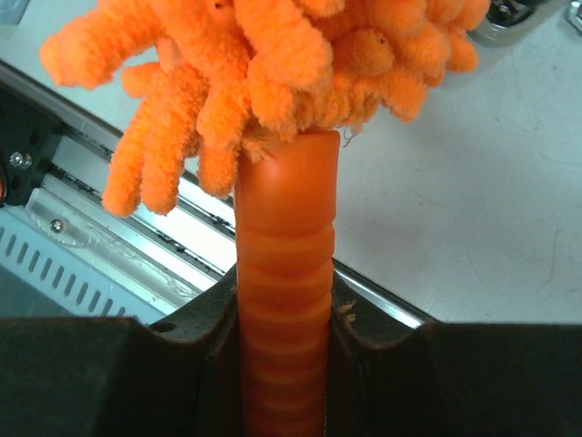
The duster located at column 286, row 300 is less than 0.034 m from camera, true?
No.

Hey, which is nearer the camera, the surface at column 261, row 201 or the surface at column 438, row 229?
The surface at column 261, row 201.

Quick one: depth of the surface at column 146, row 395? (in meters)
0.039 m.

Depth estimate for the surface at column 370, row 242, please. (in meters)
0.218 m.

